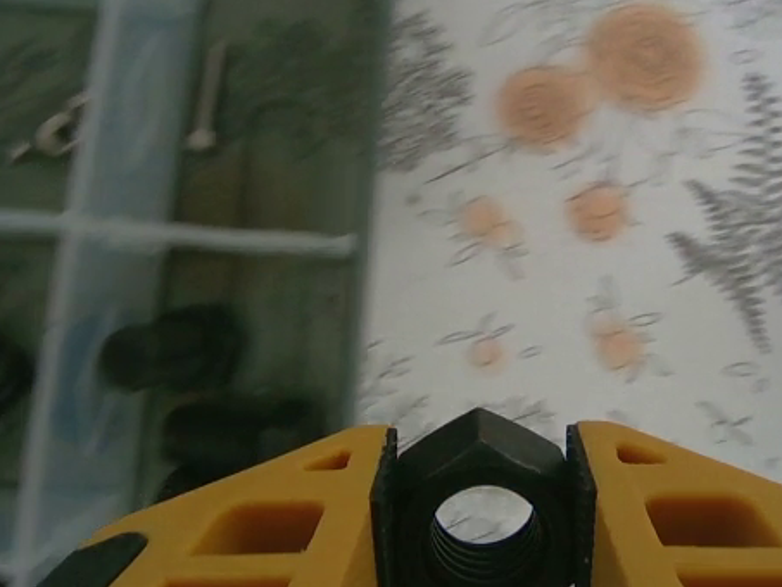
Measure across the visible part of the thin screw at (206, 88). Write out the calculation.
Real size: about 3.4 cm
Edge pixels: (200, 150), (211, 47)
Size in the image = sqrt((211 - 200)^2 + (150 - 47)^2) = 104 px
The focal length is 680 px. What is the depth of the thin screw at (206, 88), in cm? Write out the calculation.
Distance = focal length * real size / size in the image = 680 * 3.4 / 104 = 22.2 cm
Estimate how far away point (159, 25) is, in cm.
20.2
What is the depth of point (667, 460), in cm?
7.7
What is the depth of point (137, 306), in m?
0.186
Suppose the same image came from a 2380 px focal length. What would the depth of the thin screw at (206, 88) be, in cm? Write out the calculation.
Distance = focal length * real size / size in the image = 2380 * 3.4 / 104 = 77.8 cm
